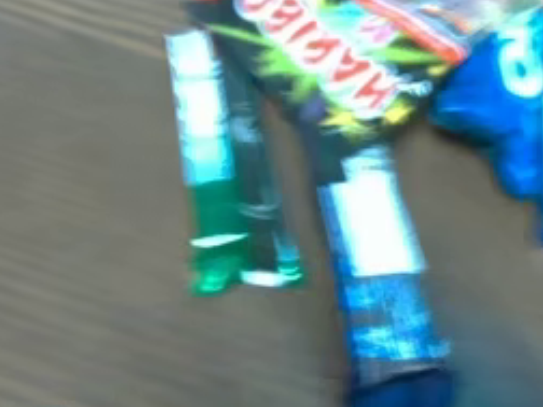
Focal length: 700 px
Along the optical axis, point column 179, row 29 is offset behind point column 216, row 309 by 9 centimetres.
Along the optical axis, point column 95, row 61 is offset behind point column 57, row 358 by 9 centimetres.
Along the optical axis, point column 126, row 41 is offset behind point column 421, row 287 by 7 centimetres.
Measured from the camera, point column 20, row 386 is 23 centimetres away.
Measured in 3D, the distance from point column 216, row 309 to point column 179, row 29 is 15 centimetres.
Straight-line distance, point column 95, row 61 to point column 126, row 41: 2 centimetres.
